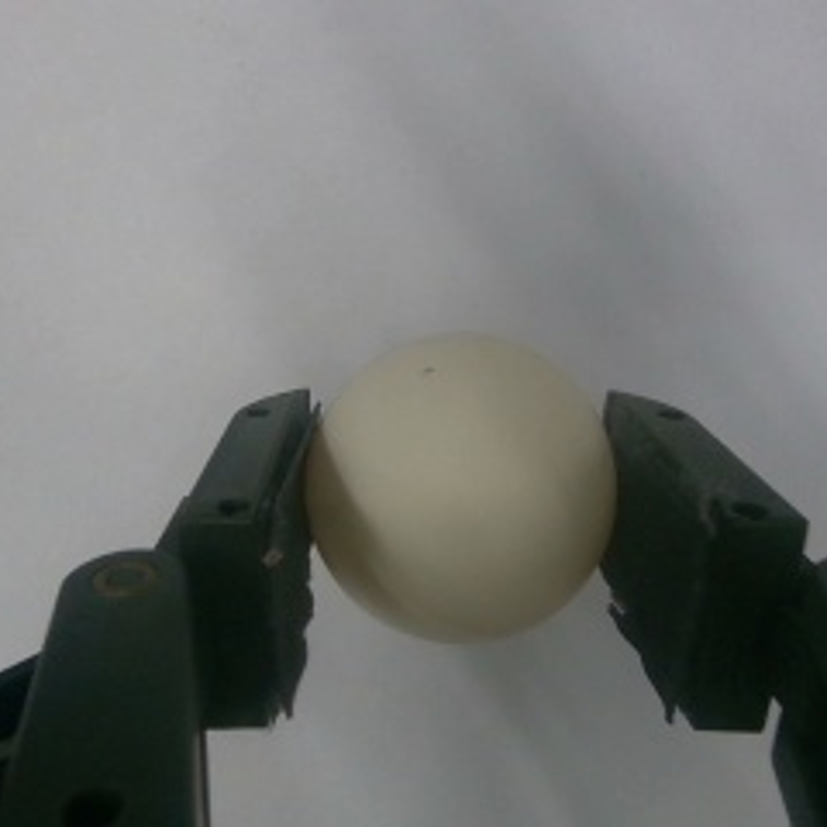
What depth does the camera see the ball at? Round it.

I'd say 7 centimeters.

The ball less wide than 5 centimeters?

yes

